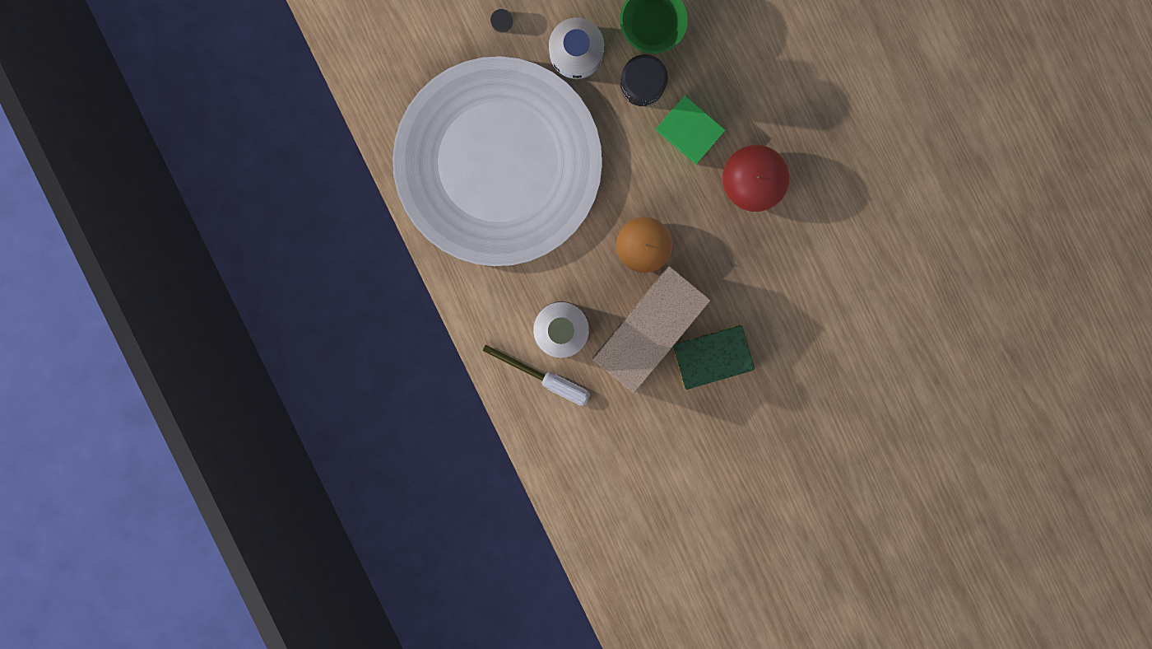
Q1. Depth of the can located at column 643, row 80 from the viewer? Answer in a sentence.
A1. I'd estimate 3.64 m.

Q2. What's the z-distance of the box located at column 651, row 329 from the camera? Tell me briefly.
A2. 3.70 m, roughly.

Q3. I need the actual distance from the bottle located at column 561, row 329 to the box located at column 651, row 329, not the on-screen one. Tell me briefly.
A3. Just about 0.13 m.

